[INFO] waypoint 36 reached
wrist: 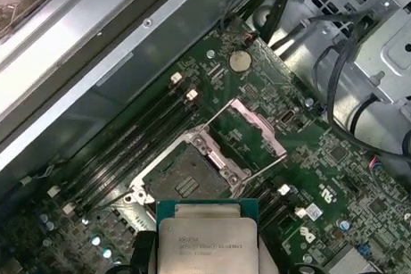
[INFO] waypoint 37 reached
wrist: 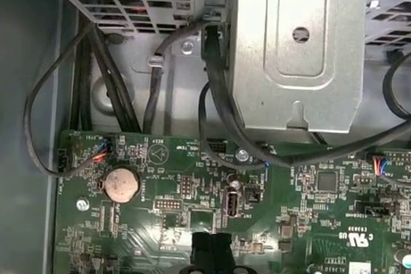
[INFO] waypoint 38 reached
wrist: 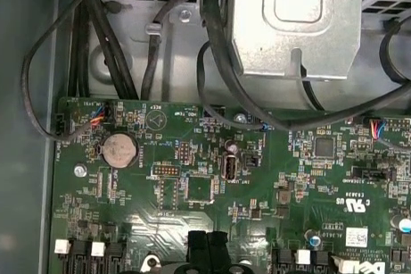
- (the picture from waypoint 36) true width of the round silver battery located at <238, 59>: 21 millimeters
